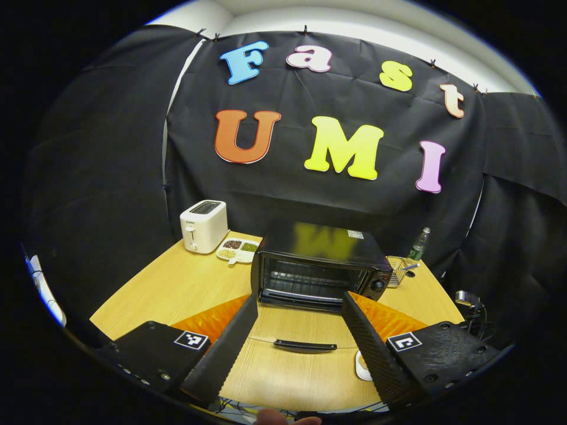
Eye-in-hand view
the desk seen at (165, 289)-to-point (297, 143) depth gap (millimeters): 365
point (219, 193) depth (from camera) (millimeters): 847
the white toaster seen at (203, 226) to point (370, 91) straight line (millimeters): 965
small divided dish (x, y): (237, 249)
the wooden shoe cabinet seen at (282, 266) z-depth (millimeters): not found
